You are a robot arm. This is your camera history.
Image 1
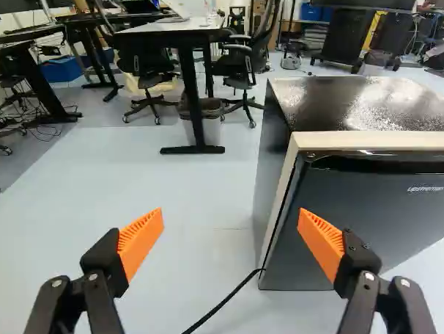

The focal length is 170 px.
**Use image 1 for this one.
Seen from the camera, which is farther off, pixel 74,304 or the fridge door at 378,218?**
fridge door at 378,218

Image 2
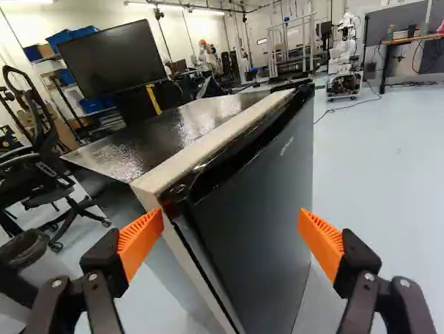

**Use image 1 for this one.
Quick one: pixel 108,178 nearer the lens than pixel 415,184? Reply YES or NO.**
NO

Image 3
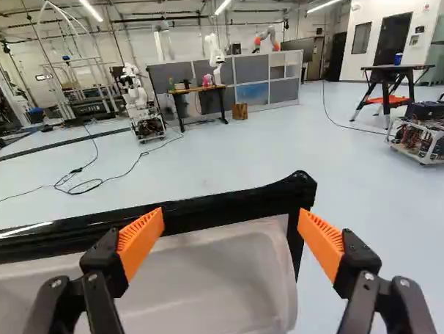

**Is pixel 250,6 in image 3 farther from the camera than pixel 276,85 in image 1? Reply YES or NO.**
YES

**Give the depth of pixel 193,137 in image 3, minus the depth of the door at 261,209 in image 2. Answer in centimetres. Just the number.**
278.5

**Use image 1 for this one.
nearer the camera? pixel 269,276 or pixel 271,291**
pixel 269,276

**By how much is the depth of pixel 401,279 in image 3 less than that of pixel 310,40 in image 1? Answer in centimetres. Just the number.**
383.5

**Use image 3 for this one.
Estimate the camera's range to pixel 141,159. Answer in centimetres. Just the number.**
247.6

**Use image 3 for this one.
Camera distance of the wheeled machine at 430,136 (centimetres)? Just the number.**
144.2

